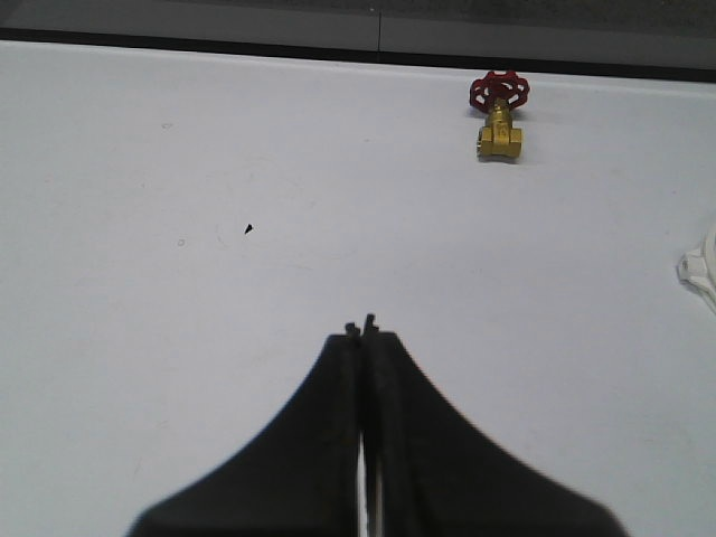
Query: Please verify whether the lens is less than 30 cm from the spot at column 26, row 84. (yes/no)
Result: no
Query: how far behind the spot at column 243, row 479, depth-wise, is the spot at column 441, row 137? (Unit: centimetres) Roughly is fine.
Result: 43 cm
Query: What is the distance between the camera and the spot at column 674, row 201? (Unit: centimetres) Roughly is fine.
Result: 45 cm
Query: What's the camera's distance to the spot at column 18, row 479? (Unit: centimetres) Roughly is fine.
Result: 32 cm
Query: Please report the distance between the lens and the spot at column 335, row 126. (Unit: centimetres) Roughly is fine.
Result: 51 cm
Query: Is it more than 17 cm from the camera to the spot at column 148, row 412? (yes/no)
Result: yes
